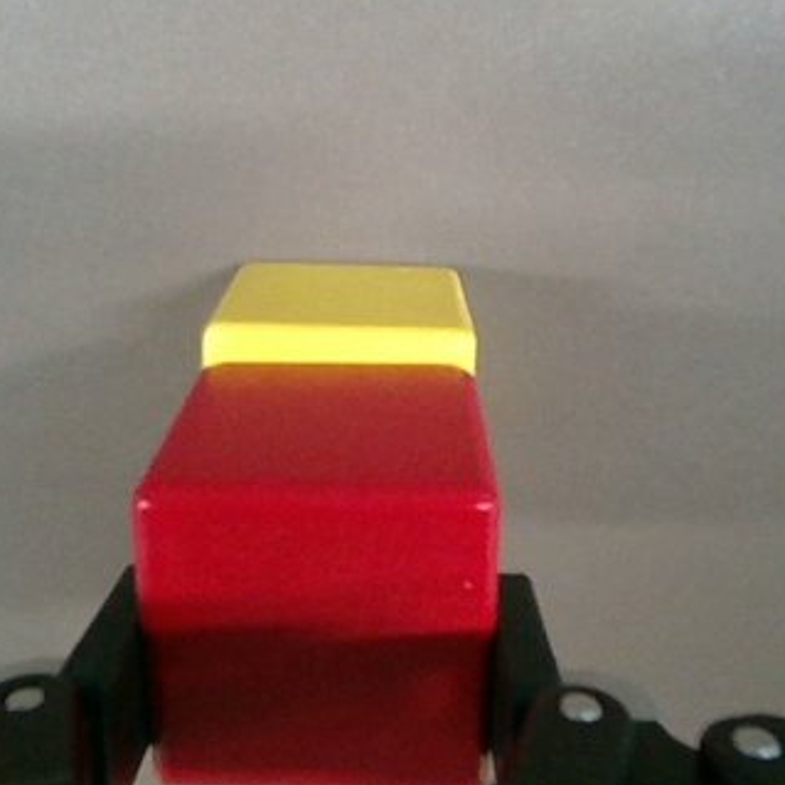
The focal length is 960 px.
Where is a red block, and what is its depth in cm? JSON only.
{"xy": [313, 537], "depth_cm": 13.0}
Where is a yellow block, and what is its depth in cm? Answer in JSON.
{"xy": [340, 313], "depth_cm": 18.8}
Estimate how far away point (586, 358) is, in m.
0.23
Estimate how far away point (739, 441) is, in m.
0.24
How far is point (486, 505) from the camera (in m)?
0.13
